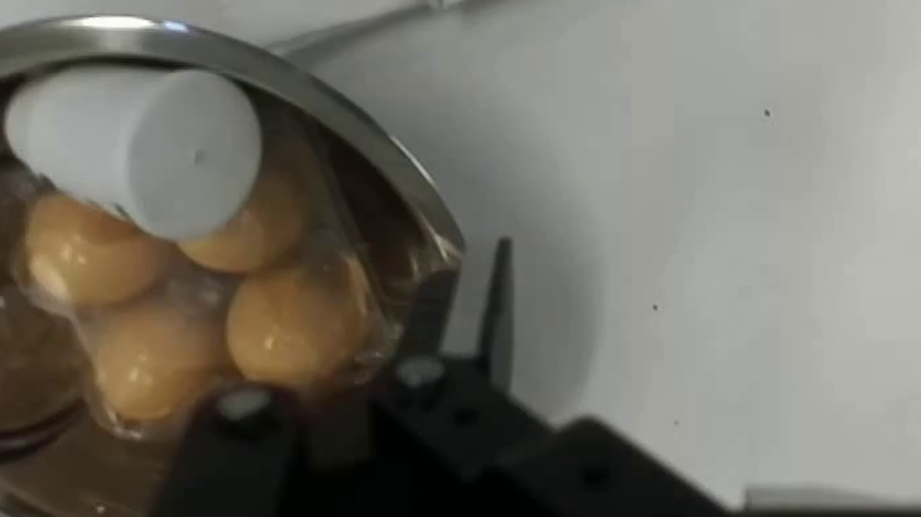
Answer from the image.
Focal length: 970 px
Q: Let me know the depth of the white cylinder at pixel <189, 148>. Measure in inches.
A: 10.3 in
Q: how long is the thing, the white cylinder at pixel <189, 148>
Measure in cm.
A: 6.4 cm
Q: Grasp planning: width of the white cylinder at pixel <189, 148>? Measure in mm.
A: 40 mm
